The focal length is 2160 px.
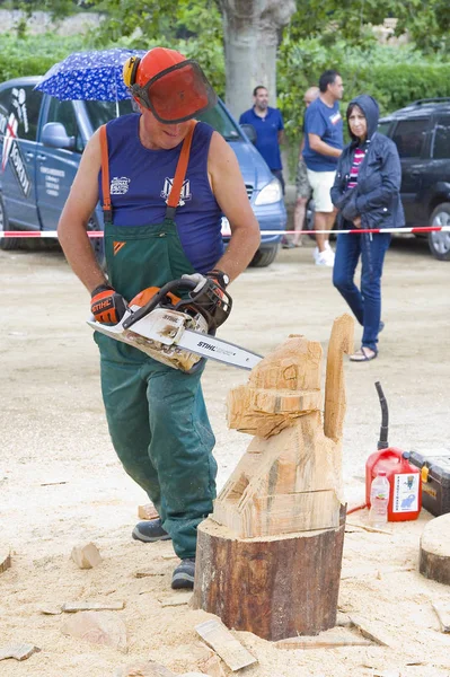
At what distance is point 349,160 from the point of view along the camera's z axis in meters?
17.0

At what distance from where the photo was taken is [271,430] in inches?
292

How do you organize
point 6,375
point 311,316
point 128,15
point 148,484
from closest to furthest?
1. point 148,484
2. point 6,375
3. point 311,316
4. point 128,15

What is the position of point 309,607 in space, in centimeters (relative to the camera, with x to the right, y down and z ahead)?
(29, 91, 732)

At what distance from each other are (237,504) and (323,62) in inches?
1302

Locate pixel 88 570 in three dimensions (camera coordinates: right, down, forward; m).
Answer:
(-0.55, 0.93, 8.70)

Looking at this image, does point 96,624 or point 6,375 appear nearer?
point 96,624

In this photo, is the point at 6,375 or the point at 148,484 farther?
the point at 6,375

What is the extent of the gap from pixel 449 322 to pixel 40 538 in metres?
11.3

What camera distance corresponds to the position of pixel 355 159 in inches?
665

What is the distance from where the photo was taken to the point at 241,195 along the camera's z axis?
328 inches

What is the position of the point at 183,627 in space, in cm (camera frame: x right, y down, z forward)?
(-14, 97, 723)

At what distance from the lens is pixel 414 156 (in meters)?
30.2

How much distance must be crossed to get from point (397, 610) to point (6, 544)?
2.26 meters

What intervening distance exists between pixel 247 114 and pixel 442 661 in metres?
23.7

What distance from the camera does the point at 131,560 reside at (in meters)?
8.95

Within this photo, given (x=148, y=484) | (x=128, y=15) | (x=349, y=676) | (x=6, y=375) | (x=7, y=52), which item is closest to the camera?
(x=349, y=676)

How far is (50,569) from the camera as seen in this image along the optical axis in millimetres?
8797

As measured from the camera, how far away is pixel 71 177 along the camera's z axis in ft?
84.4

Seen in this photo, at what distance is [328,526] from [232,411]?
1.68ft

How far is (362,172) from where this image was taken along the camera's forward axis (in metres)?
16.6

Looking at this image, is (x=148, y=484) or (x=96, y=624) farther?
(x=148, y=484)

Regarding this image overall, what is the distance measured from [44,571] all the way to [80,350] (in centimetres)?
915
